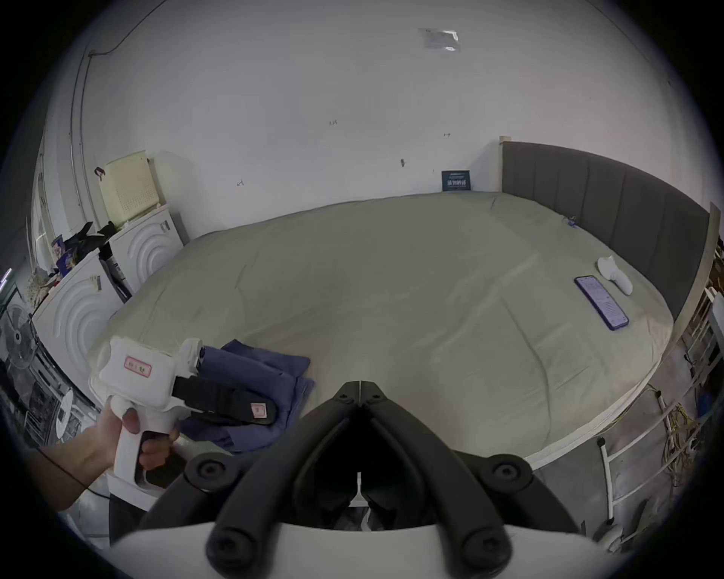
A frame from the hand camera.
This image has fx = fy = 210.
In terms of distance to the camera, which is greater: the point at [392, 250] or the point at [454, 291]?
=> the point at [392, 250]
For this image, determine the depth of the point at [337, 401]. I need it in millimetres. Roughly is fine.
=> 85 millimeters
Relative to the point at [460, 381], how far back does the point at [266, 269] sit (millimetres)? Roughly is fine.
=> 322 millimeters
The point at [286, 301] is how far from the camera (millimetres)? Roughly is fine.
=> 431 millimeters
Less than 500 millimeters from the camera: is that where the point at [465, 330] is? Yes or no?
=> yes
